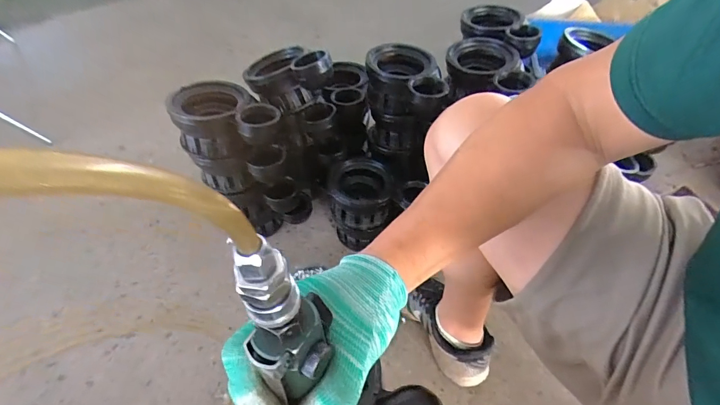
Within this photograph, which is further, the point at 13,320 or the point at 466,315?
the point at 13,320

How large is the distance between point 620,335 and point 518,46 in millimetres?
633

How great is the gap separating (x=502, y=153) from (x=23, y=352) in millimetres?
948

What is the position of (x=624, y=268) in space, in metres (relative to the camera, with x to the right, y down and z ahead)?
(0.258, 0.064, 0.366)

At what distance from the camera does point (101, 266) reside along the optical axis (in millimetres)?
843

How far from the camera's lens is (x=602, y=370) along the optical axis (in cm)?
38.3

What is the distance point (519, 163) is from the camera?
1.018ft

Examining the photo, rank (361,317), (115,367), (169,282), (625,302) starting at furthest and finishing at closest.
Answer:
(169,282) > (115,367) > (625,302) > (361,317)

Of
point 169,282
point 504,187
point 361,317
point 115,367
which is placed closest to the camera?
point 361,317

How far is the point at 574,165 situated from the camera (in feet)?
1.044

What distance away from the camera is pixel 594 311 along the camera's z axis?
1.253 feet

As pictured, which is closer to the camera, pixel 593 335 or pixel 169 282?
pixel 593 335

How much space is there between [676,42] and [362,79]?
27.56 inches

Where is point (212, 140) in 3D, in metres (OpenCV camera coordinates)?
(-0.267, -0.112, 0.680)

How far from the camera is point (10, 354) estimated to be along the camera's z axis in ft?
2.403

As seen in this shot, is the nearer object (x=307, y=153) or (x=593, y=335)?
(x=593, y=335)

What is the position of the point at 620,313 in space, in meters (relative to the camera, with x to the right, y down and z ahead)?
(0.259, 0.110, 0.372)

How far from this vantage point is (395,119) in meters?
0.793

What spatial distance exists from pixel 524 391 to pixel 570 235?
448 mm

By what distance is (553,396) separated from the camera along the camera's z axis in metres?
0.679

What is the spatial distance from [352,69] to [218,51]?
70.6cm

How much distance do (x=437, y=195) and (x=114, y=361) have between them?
742 mm

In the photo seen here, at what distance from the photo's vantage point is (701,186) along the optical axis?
88.1 centimetres
